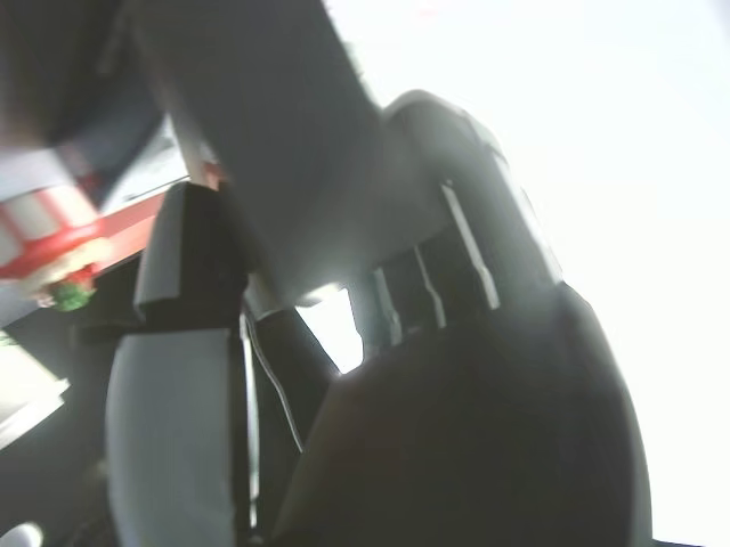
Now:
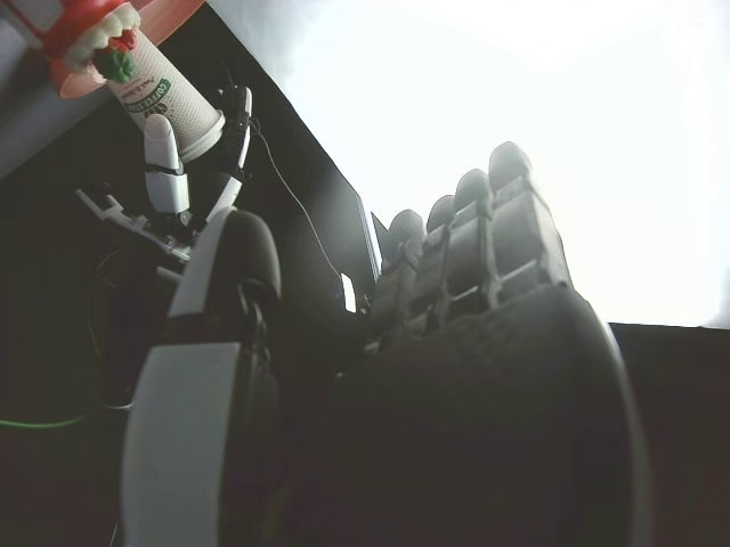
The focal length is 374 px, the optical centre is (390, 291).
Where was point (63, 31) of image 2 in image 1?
[16, 267]
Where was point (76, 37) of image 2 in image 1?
[32, 271]
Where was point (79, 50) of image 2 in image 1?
[28, 283]
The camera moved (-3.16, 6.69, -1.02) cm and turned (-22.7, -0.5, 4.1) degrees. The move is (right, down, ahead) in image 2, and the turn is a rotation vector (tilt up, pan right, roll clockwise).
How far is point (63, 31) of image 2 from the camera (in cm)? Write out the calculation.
Same point in image 1: (16, 267)
Lens distortion: too large to triangulate
Estimated depth ≈ 20.1 cm
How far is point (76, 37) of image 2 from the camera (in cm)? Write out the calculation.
Same point in image 1: (32, 271)
Lens distortion: too large to triangulate
Estimated depth ≈ 20.6 cm
